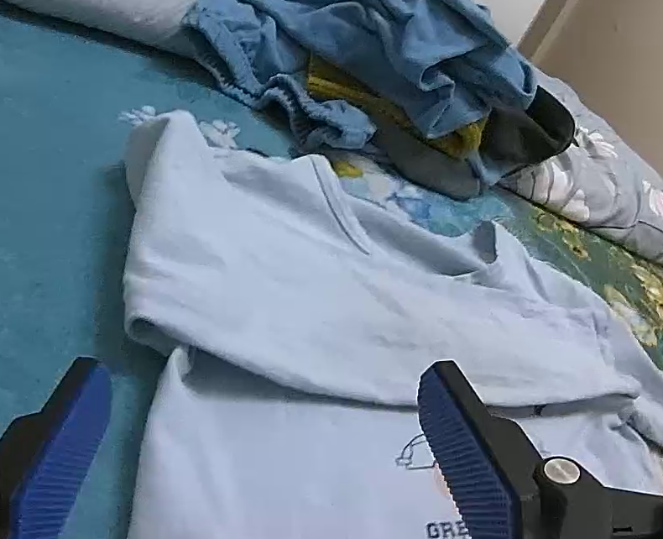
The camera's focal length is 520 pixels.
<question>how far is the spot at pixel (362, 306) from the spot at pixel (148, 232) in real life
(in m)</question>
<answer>approx. 0.120 m</answer>
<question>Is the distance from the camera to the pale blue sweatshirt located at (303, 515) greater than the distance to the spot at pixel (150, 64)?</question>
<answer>no</answer>
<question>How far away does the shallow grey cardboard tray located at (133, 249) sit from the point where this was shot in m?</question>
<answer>shallow grey cardboard tray not visible</answer>
